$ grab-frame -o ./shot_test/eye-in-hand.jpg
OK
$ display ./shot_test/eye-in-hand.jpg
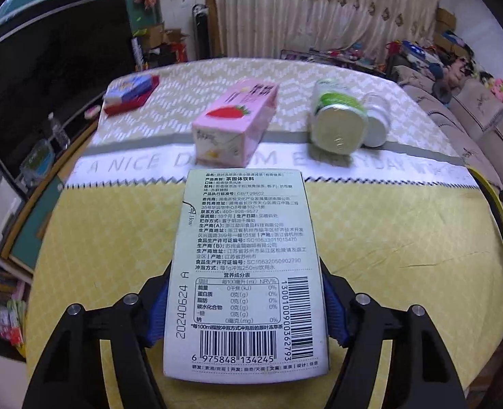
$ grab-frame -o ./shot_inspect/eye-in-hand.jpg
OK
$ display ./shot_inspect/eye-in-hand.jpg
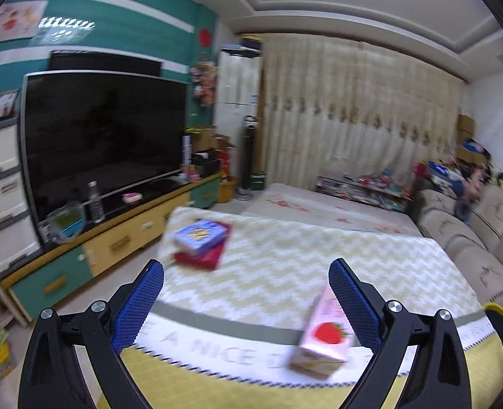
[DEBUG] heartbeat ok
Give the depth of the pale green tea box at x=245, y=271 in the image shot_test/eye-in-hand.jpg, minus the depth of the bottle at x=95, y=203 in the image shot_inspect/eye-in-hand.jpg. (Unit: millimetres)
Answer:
-851 mm
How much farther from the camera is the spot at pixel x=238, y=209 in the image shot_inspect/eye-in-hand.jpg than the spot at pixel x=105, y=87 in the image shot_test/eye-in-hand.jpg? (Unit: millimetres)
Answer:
981 mm
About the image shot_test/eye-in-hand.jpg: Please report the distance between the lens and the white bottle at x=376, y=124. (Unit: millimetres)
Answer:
179 mm
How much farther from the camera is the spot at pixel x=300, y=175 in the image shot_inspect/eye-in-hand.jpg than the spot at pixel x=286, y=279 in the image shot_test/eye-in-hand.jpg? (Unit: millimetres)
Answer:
2776 mm
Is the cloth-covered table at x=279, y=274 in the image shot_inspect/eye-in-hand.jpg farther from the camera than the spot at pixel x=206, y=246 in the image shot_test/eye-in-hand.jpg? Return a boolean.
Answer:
True
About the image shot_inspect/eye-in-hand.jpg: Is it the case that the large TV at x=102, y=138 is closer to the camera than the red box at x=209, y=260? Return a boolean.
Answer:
False
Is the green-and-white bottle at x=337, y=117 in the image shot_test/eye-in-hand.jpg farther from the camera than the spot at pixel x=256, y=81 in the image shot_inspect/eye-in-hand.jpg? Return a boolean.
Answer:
False
